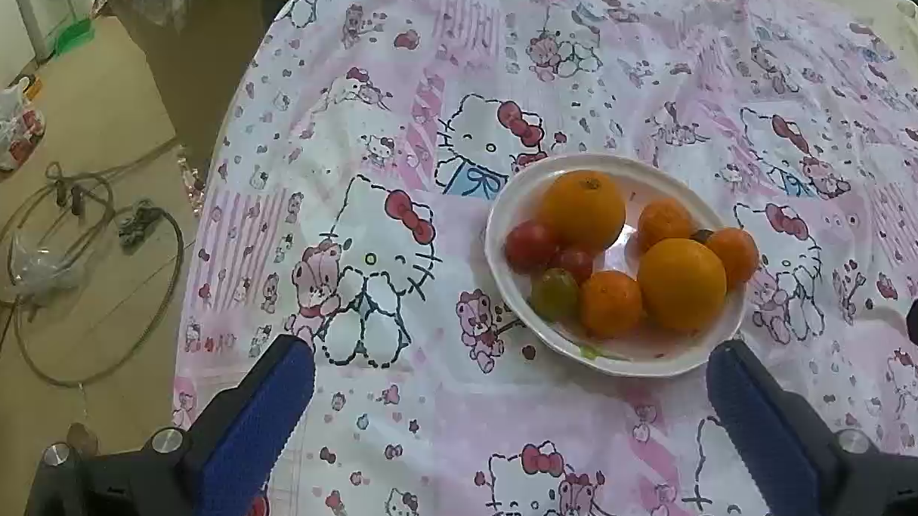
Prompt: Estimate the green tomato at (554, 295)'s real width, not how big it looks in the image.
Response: 3.1 cm

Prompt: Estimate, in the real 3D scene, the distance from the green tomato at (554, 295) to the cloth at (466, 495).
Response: 13.4 cm

